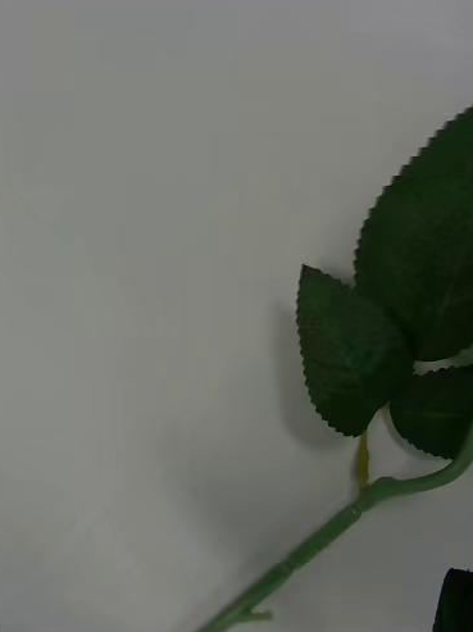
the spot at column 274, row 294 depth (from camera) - 18 cm
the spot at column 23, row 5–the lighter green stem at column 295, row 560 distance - 22 cm
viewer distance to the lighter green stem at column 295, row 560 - 17 cm
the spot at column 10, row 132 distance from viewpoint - 18 cm
